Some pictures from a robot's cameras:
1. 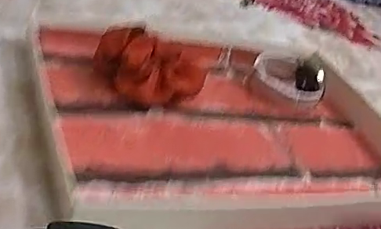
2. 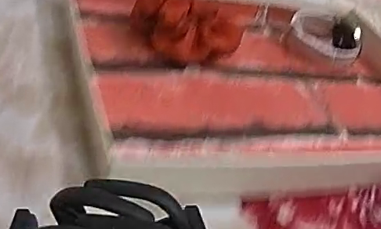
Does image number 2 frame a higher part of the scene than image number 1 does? No.
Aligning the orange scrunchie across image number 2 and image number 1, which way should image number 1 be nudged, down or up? Up.
